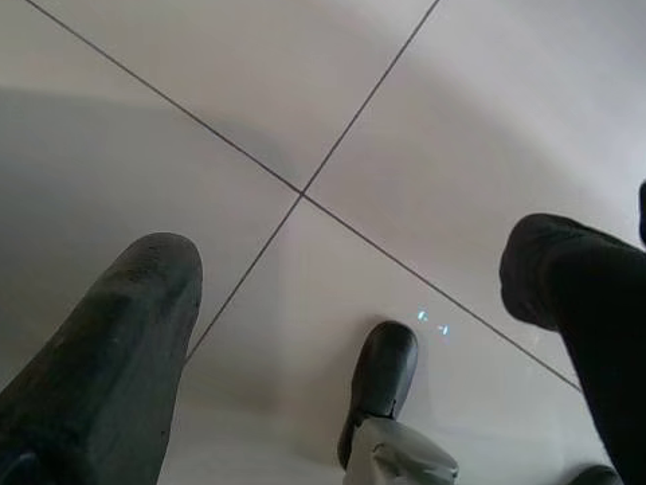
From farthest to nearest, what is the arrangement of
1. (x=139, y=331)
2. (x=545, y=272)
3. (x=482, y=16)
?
(x=482, y=16) → (x=545, y=272) → (x=139, y=331)

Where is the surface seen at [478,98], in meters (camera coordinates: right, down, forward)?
(0.190, -0.176, 0.645)

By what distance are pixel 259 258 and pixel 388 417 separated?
0.246 m

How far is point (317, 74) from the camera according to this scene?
2.182 feet

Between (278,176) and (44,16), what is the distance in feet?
1.311

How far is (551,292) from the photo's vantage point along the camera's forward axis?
9.4 centimetres

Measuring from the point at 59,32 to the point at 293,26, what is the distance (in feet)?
1.074

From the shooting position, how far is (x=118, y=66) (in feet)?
2.304

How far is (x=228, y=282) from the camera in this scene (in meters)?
0.678

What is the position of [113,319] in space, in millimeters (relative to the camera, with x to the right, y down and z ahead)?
(-27, 10, 68)

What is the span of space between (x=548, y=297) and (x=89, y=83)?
74.7 centimetres

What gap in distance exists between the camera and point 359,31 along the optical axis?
0.659m

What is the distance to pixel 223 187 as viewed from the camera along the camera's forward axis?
0.682 m

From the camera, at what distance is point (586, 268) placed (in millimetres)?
84

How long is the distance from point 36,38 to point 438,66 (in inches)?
21.55

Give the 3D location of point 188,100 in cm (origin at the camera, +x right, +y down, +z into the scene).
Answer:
(-17.7, -18.6, 69.1)

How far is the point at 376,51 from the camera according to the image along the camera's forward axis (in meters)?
0.658

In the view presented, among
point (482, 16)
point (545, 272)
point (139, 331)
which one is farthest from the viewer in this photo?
point (482, 16)

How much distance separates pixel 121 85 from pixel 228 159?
184 mm

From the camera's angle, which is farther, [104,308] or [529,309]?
[529,309]

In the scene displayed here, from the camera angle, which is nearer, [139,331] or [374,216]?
[139,331]

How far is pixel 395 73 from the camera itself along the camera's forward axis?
0.656 m

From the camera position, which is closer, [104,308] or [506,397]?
[104,308]
